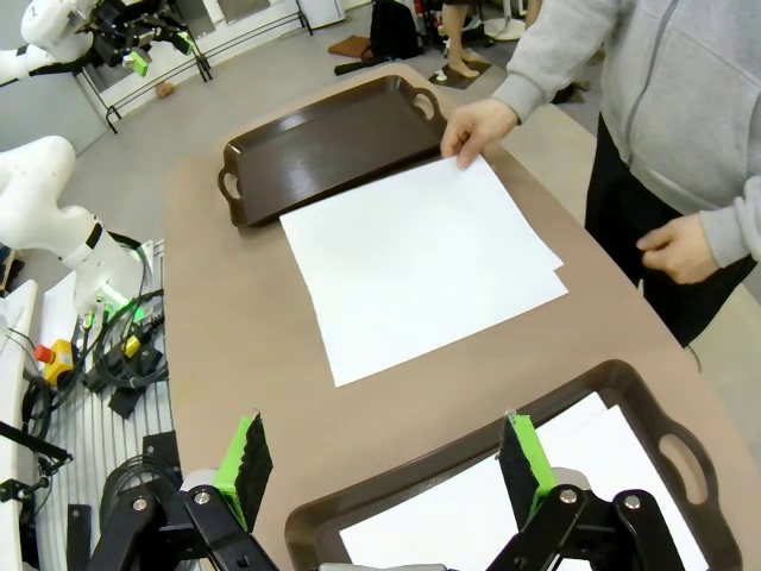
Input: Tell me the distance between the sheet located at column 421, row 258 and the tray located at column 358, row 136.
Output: I'd say 31.7cm.
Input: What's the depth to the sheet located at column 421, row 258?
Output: I'd say 55.8cm.
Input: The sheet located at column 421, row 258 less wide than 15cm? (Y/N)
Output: N.
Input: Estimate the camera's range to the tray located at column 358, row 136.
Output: It's roughly 74.0cm from the lens.
